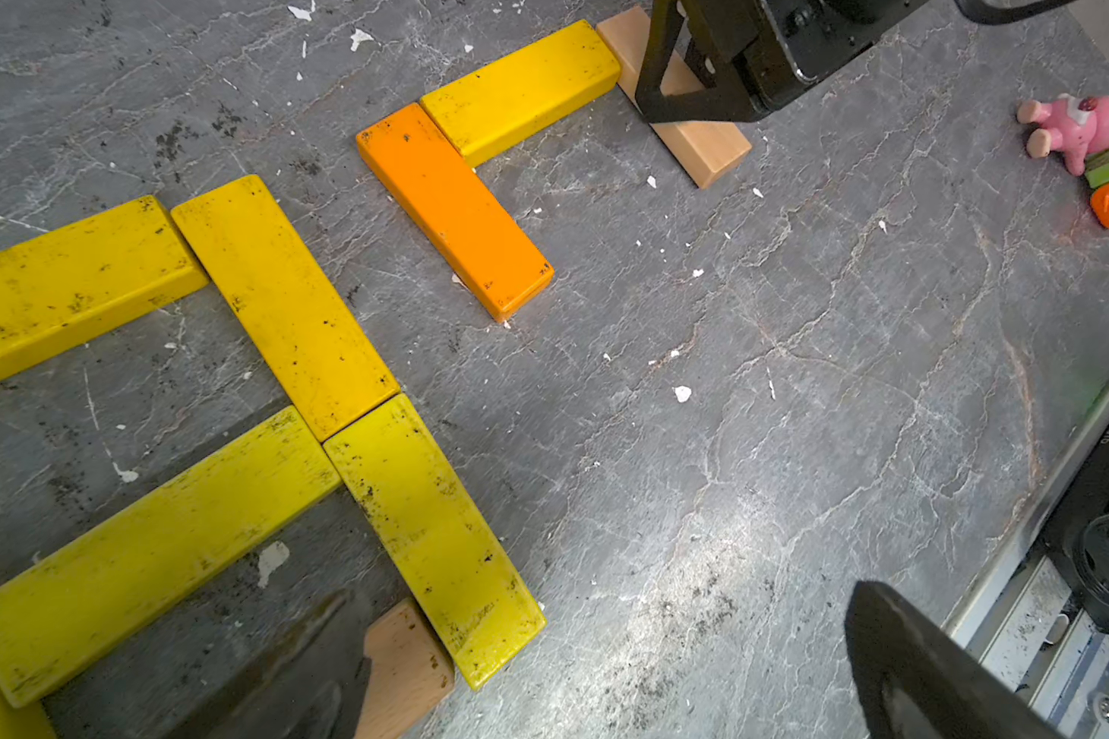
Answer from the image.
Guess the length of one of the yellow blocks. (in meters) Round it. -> 0.09 m.
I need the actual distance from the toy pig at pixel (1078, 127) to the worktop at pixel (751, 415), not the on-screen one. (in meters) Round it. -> 0.30 m.
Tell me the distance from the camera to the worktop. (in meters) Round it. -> 0.23 m.
